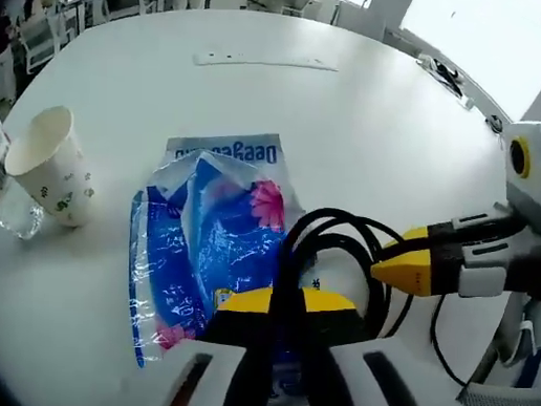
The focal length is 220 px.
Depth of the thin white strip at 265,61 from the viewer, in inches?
13.5 inches
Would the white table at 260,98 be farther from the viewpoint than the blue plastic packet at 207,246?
yes
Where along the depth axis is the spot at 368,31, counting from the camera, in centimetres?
116.2 centimetres
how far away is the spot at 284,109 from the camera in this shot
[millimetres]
266 millimetres
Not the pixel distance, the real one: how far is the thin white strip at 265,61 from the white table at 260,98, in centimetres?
13.7 centimetres
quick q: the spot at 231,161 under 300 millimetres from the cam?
yes
